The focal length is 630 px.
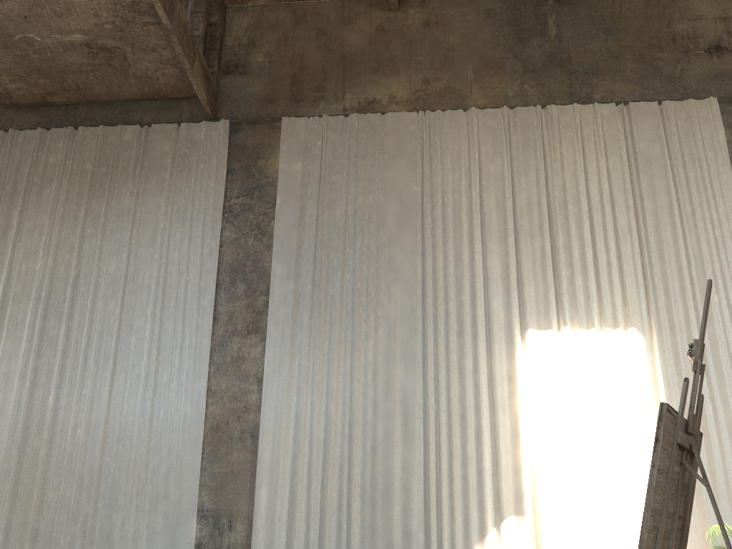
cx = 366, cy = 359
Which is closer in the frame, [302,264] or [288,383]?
[288,383]

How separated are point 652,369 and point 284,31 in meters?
9.31

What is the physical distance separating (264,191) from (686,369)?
7.60 m

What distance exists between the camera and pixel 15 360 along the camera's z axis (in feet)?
34.4

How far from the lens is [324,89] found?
11.8m

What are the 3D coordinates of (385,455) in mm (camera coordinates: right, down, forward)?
(297, 1455, 9494)

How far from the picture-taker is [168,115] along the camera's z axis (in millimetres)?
11943

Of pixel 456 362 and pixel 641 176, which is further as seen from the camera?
pixel 641 176

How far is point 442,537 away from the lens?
903cm

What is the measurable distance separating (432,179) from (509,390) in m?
3.94

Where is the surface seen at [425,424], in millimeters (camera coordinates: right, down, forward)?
(914, 993, 9625)

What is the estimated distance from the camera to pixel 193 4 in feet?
37.2

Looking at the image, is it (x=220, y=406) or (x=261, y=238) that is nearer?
(x=220, y=406)

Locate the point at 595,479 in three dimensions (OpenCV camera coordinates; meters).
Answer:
(3.34, 1.75, 9.15)

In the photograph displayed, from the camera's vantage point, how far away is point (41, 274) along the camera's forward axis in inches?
430

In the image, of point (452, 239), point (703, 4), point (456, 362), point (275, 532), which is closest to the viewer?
point (275, 532)

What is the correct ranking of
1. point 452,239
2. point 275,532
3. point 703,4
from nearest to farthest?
1. point 275,532
2. point 452,239
3. point 703,4

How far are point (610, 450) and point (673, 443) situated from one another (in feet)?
24.3

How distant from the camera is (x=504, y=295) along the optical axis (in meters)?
10.1

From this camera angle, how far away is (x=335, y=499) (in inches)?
371

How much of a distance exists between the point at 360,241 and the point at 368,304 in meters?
1.15

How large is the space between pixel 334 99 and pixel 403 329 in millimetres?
4835

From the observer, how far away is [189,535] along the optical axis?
370 inches
